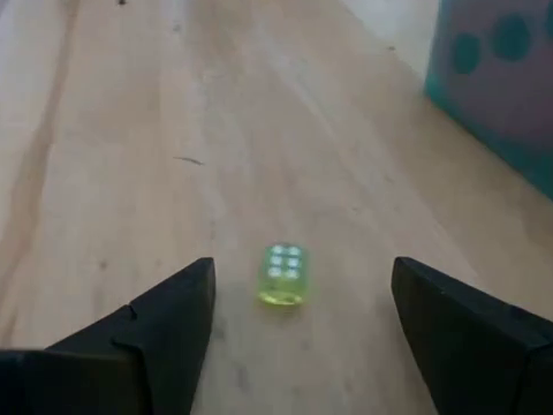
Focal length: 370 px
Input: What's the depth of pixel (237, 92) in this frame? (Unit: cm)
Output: 19.5 cm
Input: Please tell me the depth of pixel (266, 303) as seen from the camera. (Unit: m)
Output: 0.115 m
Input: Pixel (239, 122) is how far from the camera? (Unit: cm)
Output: 17.8 cm
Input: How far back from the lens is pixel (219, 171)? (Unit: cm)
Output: 15.5 cm
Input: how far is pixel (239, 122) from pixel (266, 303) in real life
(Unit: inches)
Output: 3.7 in
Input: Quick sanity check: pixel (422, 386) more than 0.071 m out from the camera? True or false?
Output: True
